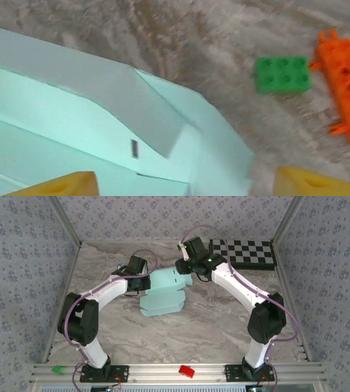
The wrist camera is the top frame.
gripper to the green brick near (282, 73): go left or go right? right
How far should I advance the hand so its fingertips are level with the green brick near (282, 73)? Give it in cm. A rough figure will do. 20 centimeters
